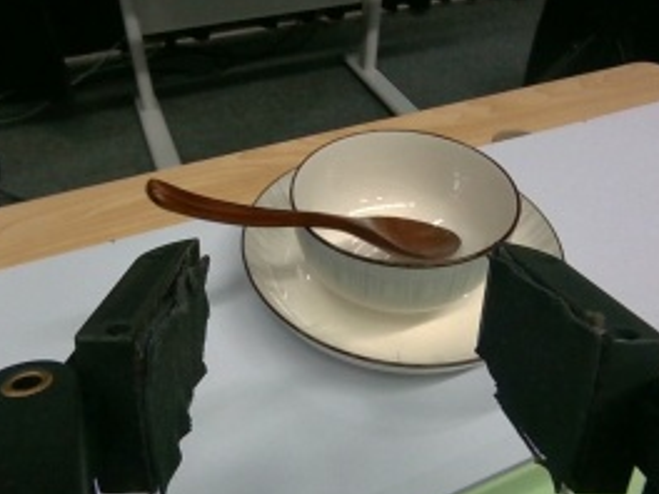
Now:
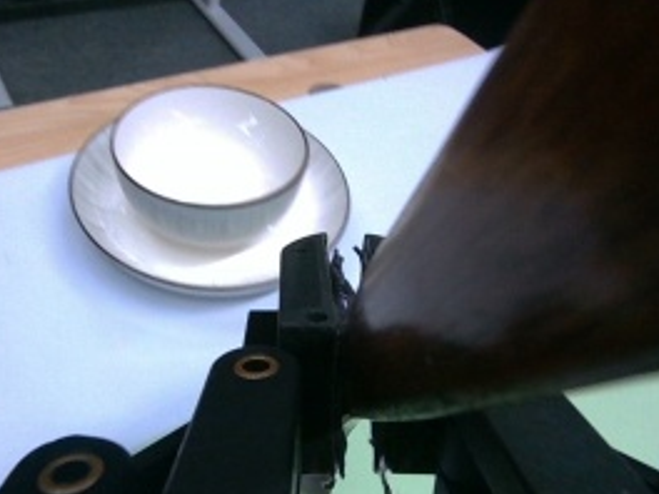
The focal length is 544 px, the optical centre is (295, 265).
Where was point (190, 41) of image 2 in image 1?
[346, 102]
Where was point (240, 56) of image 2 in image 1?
[396, 114]
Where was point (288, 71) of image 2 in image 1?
[467, 118]
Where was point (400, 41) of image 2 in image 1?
[598, 80]
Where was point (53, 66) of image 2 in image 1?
[219, 131]
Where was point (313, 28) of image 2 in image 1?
[471, 84]
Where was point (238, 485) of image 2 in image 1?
on the gripper
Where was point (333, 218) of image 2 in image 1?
hidden
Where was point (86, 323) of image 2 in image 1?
[253, 395]
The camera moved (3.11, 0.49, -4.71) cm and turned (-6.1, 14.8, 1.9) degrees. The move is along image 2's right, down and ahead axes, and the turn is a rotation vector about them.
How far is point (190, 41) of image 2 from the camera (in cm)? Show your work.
Match in image 1: (346, 102)
Lens distortion: small
Corrected for the turn = (346, 102) rotated by (6.1, -14.8, -1.9) degrees = (197, 35)
Disparity in x = 197 − 190 = 7 px, too small to triangulate
Depth by eye ≈ 171.9 cm
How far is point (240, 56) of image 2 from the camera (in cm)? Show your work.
Match in image 1: (396, 114)
Lens distortion: small
Corrected for the turn = (396, 114) rotated by (6.1, -14.8, -1.9) degrees = (249, 51)
Disparity in x = 249 − 240 = 9 px, too small to triangulate
Depth by eye ≈ 167.3 cm
